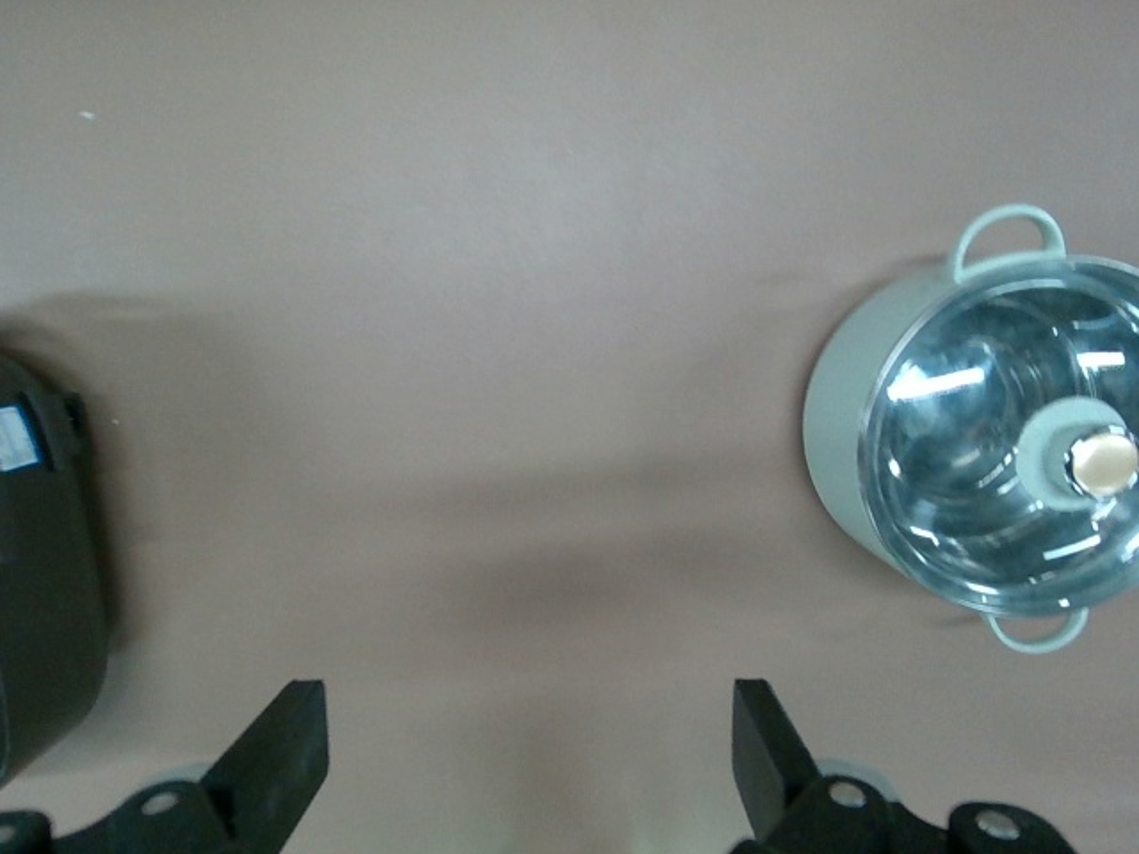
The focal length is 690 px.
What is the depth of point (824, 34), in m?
0.525
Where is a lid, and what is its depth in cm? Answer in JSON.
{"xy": [999, 454], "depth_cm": 55.6}
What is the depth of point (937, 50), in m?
0.527
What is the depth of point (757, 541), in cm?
59.4
